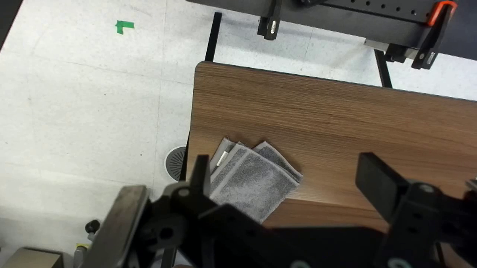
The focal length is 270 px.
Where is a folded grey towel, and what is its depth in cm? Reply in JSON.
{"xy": [257, 182], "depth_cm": 63.1}
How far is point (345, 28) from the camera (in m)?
0.498
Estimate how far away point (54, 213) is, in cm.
160.5
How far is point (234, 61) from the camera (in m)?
1.207
